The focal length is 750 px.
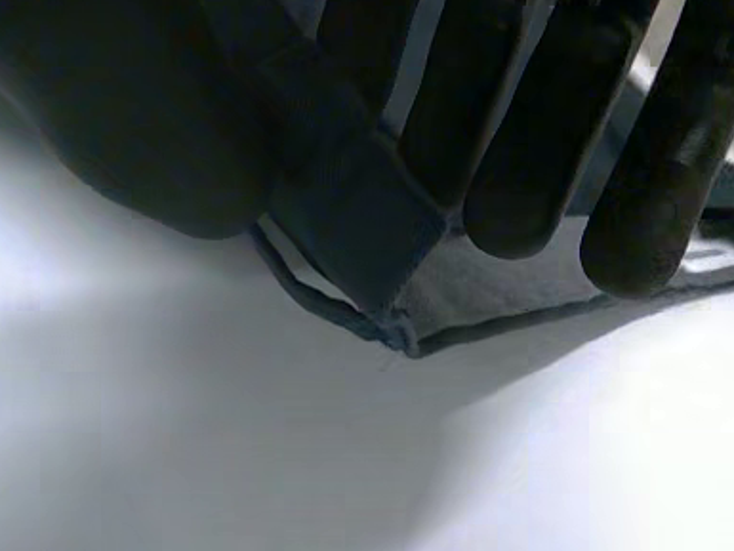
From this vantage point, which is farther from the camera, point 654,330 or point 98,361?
point 654,330

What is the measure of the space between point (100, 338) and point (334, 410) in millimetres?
92

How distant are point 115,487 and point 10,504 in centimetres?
3.1

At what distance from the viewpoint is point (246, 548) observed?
25.3 cm

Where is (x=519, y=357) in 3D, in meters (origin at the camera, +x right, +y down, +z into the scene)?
(0.072, 0.038, 0.349)

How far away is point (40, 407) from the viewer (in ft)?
0.836

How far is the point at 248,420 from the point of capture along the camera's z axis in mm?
281

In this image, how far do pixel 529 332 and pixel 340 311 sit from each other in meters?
0.100

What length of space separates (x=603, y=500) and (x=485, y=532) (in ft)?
0.209

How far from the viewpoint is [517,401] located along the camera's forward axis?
0.335m

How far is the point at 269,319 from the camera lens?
30.9 cm

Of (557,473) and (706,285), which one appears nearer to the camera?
(557,473)

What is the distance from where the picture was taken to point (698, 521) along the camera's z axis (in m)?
0.331

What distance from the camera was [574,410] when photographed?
344 millimetres

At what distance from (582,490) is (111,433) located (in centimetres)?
19.3

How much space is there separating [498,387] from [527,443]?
27 millimetres

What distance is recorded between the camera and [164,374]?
0.278 m

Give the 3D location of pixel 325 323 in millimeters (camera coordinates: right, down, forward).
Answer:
(-17, 20, 318)

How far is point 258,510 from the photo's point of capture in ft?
0.859

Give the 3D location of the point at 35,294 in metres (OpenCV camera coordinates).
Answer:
(-0.120, 0.007, 0.277)
